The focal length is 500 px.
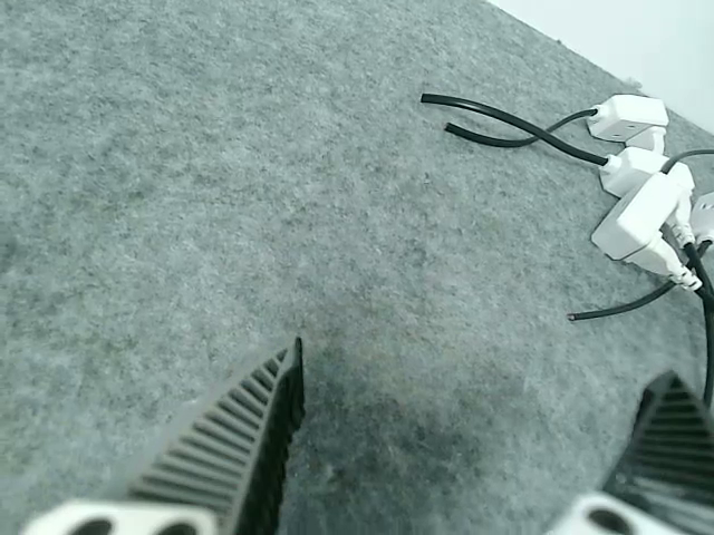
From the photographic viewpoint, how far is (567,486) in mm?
209

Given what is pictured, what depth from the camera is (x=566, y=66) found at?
1.280 feet

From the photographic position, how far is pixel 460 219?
26.0cm

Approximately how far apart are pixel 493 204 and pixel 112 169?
188 mm

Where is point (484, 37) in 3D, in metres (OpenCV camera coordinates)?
(0.093, -0.166, 0.362)

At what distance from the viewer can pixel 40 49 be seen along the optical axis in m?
0.206

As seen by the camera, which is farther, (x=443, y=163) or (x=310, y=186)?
(x=443, y=163)

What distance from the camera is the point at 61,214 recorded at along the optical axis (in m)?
0.177

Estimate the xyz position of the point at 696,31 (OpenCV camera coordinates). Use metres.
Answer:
(0.258, -0.179, 0.377)

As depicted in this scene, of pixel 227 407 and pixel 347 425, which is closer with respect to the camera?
pixel 227 407

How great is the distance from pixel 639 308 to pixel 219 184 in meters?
0.236

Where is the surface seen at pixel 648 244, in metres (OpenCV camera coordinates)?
(0.158, -0.013, 0.271)

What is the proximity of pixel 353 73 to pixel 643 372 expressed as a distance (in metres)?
0.222

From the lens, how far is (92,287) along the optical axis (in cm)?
17.0

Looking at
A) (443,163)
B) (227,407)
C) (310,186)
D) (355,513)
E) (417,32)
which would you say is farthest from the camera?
(417,32)

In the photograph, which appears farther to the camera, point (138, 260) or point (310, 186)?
point (310, 186)

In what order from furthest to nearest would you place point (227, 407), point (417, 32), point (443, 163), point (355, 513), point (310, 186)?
point (417, 32) > point (443, 163) > point (310, 186) > point (355, 513) > point (227, 407)

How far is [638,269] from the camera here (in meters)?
0.300

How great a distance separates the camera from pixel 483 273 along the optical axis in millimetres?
247

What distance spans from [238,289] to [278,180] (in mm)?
58

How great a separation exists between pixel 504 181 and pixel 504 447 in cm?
15.2

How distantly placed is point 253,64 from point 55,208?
0.405 feet

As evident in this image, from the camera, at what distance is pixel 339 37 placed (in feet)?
0.960
